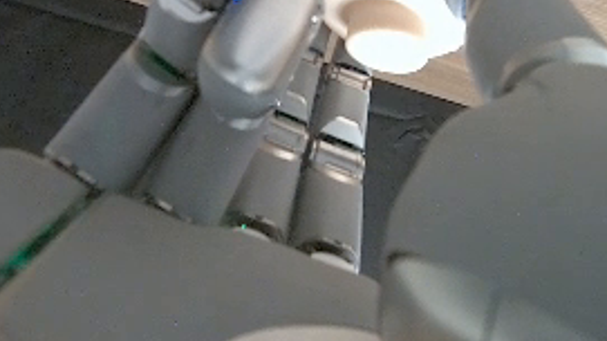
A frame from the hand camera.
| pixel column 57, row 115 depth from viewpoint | 73.6 cm. |
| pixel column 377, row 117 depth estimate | 79.6 cm. |
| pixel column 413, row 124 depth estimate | 79.7 cm. |
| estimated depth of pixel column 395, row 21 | 12.9 cm. |
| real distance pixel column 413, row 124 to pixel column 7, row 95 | 62.4 cm. |
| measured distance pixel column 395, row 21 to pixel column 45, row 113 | 73.4 cm. |
